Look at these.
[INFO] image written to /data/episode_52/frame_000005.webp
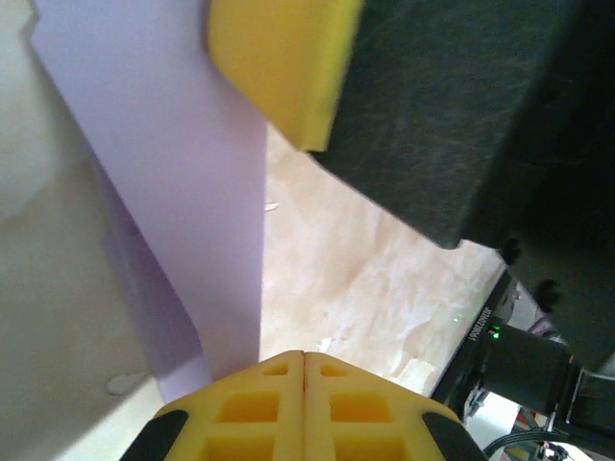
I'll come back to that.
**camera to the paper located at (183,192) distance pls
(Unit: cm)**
about 8.9 cm

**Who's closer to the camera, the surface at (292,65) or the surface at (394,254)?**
the surface at (292,65)

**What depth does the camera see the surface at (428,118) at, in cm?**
about 6.2 cm

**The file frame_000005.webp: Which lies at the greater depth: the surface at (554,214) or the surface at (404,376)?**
the surface at (404,376)

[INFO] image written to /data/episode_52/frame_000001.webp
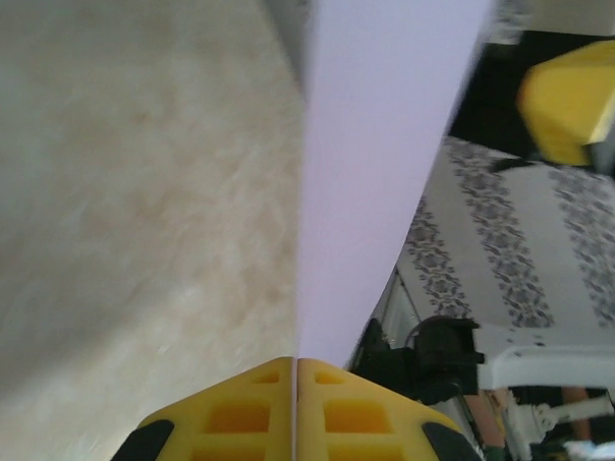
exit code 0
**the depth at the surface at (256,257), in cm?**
about 41.5 cm

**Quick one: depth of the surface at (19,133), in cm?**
about 23.9 cm

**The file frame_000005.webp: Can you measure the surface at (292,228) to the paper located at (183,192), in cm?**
about 4.2 cm

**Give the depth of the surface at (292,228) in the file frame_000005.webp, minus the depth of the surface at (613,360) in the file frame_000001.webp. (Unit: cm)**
-28.1 cm

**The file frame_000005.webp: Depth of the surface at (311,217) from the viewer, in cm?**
about 12.8 cm

